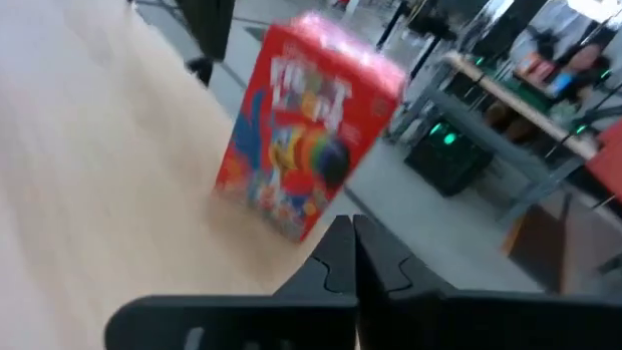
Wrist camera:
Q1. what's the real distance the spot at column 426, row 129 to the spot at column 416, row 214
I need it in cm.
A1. 79.9

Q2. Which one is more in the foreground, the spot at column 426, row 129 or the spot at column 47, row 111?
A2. spot at column 47, row 111

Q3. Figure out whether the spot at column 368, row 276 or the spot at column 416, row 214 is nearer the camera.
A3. spot at column 368, row 276

